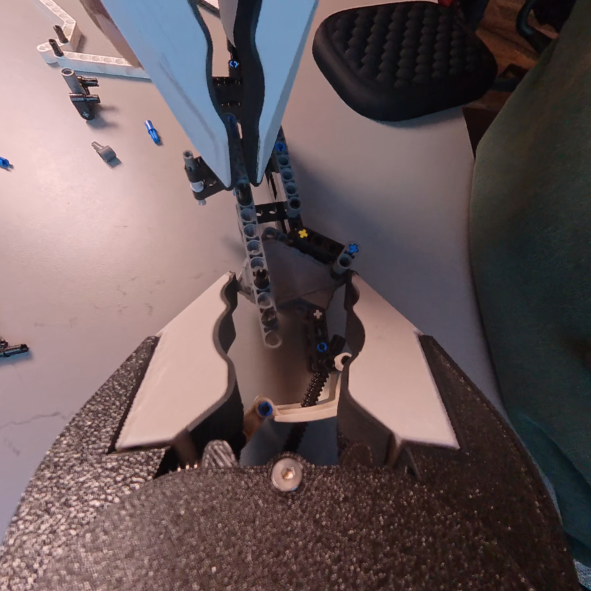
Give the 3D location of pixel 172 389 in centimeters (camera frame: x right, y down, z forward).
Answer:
(-3.4, 2.6, 7.3)

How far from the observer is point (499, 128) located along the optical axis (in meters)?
0.23

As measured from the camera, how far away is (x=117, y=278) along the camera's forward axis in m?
0.16

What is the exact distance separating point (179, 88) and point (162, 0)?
19mm

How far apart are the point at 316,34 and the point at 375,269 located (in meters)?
0.23

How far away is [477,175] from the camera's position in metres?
0.23

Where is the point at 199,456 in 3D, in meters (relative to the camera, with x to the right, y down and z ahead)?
(-0.024, 0.040, 0.065)

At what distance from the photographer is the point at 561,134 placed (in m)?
0.16

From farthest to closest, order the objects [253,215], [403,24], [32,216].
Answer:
1. [403,24]
2. [32,216]
3. [253,215]

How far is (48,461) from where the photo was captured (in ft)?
0.19

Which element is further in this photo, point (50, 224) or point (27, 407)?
point (50, 224)

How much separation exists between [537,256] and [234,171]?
0.18 m

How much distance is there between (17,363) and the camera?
13.7 cm

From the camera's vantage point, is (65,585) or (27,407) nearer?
(65,585)

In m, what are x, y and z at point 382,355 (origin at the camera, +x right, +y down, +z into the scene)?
(0.027, 0.019, 0.084)

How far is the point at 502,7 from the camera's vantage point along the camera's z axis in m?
1.89

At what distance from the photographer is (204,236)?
0.593 feet

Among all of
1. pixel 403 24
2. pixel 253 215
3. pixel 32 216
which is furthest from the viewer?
pixel 403 24

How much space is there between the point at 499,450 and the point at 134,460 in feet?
0.26

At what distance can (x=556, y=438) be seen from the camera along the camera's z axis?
0.15 meters

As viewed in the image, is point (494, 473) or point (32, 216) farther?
point (32, 216)

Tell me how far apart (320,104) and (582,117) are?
177 mm

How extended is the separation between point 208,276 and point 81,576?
145mm
